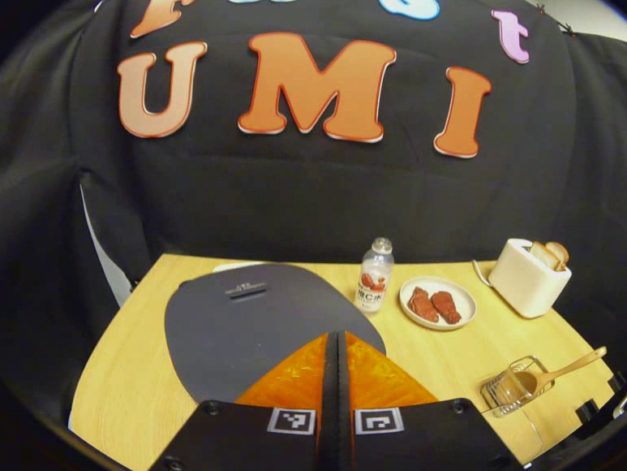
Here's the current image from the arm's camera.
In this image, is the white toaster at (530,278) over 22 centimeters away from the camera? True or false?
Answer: true
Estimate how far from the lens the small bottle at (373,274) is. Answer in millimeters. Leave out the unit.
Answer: 480
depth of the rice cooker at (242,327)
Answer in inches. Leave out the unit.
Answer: 9.5
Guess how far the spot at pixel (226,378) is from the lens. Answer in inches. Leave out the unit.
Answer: 7.1
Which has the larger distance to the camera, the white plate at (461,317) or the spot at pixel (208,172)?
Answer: spot at pixel (208,172)
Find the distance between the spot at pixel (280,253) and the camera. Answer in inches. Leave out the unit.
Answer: 29.9
